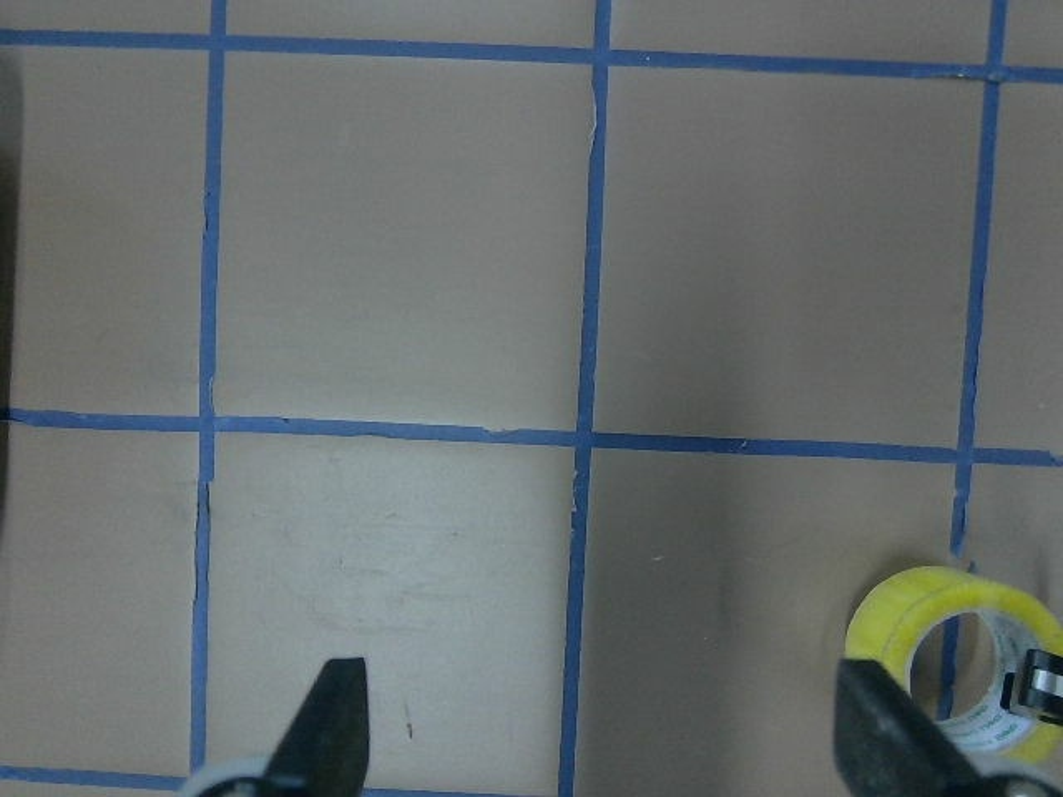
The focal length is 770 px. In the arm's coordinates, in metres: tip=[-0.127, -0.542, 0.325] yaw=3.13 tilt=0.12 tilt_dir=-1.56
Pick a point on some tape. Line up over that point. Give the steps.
Tape: pixel (917, 598)
Spot straight below the gripper: (562, 493)
Offset right in the picture ≈ 0.201 m
Offset up in the picture ≈ -0.058 m
Picture right, in the arm's axes = (cos(yaw), sin(yaw)) = (cos(3.13), sin(3.13)) = (-1.000, 0.012)
Picture up, in the arm's axes = (-sin(yaw), cos(yaw)) = (-0.012, -1.000)
Move = offset right * picture right + offset up * picture up = 0.201 * (-1.000, 0.012) + (-0.058) * (-0.012, -1.000) = (-0.200, 0.060) m
New position = tip + move = (-0.127, -0.542) + (-0.200, 0.060) = (-0.327, -0.482) m
Distance to move = sqrt((-0.200)^2 + 0.060^2) = 0.209 m
Already lined up (within 0.02 m)? 0.209 >= 0.02, so no
